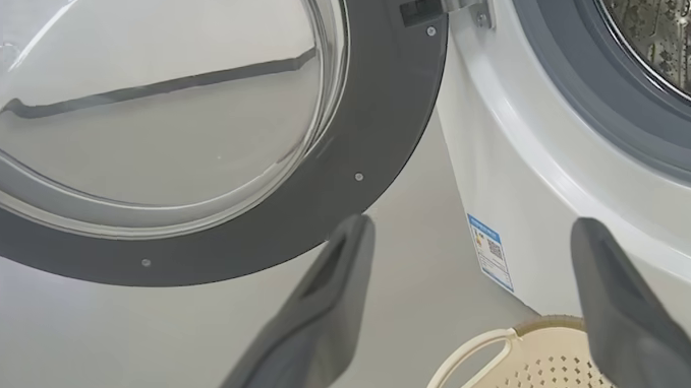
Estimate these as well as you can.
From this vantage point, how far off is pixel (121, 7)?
~396mm
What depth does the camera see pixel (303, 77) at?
~435mm
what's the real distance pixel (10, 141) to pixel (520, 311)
~576mm
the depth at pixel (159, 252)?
~499mm
